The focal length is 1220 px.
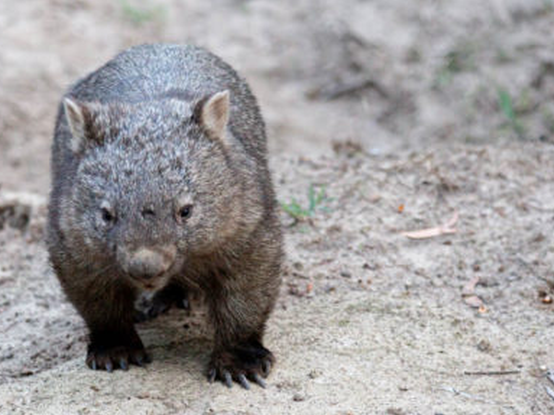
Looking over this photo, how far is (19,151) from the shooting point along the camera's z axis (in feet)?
20.8

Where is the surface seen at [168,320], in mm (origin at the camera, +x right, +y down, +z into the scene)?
(-433, 449, 4851)

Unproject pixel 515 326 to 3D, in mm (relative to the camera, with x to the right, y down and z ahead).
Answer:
(859, 429, 4483)

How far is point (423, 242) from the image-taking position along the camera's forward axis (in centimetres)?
491

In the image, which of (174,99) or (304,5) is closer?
(174,99)

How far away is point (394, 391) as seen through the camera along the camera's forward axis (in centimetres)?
404

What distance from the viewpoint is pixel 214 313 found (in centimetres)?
418

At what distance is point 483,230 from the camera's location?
4.98 meters

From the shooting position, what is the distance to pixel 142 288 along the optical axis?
3979 mm

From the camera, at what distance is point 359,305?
4538 mm

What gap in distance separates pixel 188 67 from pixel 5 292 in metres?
1.18

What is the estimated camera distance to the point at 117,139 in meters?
4.10

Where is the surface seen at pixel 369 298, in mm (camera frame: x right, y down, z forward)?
(341, 339, 4576)

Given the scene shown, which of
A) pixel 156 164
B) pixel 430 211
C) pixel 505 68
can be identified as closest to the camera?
pixel 156 164

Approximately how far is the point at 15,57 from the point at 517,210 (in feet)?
9.79

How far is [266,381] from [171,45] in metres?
1.64

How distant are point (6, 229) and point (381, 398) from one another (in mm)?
2217

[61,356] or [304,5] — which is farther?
[304,5]

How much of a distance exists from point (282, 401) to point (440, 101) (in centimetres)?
307

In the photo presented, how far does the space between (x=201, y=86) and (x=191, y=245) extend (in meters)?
0.93

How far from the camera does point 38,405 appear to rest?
12.8 ft

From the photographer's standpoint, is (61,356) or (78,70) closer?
(61,356)

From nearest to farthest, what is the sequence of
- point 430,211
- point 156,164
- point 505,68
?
point 156,164 < point 430,211 < point 505,68
